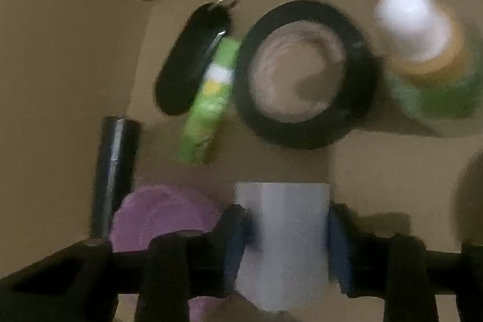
Q: If this image were shown on a transparent display and viewed from its back, is the green tube to the right or left of the white cap located at (x=410, y=15)?
A: right
Q: If you packed items into a bag while scanning the picture left to right, would the green tube go in after the black cylinder located at (x=115, y=169)?
A: yes
Q: Would the lens need a longer focus distance for the white cap located at (x=410, y=15) than for the black tape roll?
A: no
Q: If the black cylinder located at (x=115, y=169) is going to bump into the white cap located at (x=410, y=15) by moving sideways, it has to move which way in the picture, right or left?
A: right
Q: In top-left-origin pixel coordinates, is the y of the white cap located at (x=410, y=15) minus the y of the black cylinder located at (x=115, y=169) positive or negative?
A: negative
